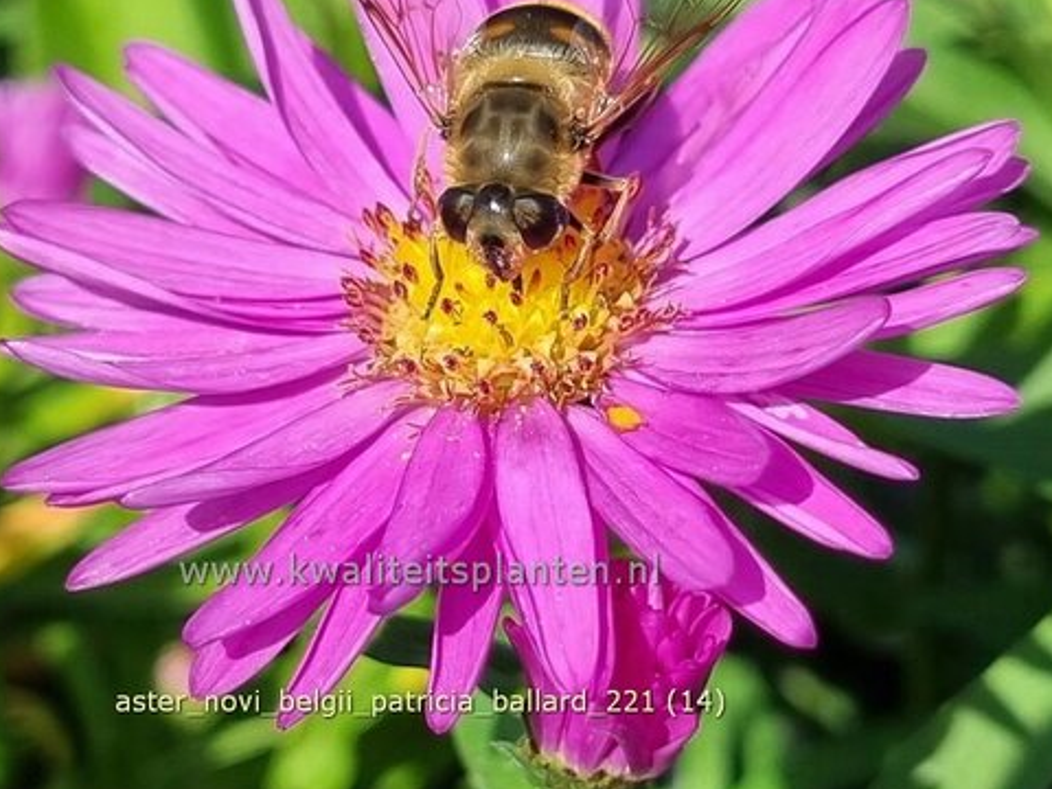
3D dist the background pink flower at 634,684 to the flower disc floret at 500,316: 0.019 meters
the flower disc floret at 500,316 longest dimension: 0.012 meters
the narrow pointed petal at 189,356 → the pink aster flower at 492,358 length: 0.012 meters
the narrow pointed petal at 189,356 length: 0.013 meters
